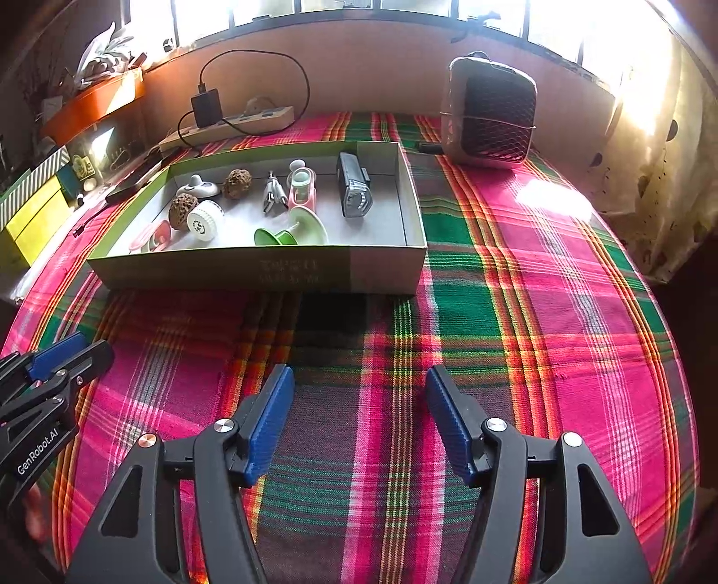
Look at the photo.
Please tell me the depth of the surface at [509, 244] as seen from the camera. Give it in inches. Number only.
7.4
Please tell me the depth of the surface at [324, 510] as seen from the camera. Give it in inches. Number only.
3.5
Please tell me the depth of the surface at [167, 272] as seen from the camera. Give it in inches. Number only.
5.6
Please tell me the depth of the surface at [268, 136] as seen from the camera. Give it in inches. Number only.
13.5
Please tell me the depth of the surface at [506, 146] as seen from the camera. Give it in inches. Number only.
9.6
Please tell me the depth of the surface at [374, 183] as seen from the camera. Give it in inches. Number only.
9.1
